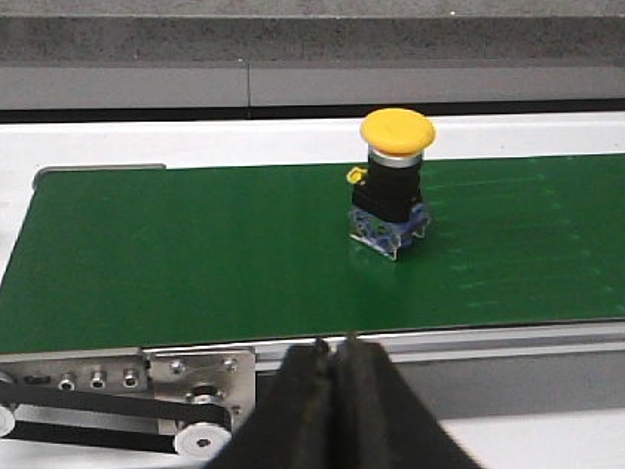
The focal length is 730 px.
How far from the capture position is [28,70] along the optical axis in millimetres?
604

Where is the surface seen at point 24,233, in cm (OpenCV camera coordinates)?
(-15.9, -0.1, 40.9)

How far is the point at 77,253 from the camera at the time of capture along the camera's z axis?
15.59 inches

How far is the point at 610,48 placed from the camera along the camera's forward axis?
620mm

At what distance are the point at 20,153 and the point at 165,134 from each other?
114mm

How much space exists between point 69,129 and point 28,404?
0.345 meters

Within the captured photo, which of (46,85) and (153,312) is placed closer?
(153,312)

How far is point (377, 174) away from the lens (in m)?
0.367

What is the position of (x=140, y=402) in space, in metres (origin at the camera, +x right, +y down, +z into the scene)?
(-0.079, 0.077, 0.339)

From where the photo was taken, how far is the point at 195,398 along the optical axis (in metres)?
0.355

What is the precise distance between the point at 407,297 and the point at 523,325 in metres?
0.059

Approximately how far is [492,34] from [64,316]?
418 mm

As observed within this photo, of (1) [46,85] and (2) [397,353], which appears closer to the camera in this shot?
(2) [397,353]

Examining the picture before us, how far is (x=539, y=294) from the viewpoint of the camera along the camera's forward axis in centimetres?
37.6

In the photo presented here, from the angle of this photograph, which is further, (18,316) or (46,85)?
(46,85)

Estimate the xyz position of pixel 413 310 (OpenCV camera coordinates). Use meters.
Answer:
(0.051, 0.039, 0.366)

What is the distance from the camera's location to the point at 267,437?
0.284 feet

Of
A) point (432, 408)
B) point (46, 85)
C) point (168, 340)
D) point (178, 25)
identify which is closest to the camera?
point (168, 340)

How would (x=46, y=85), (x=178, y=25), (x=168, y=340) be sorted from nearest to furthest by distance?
(x=168, y=340)
(x=178, y=25)
(x=46, y=85)

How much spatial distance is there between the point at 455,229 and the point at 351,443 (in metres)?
0.328

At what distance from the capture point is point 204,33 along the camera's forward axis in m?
0.584

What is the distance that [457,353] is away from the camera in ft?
1.203

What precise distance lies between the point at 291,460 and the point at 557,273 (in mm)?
336
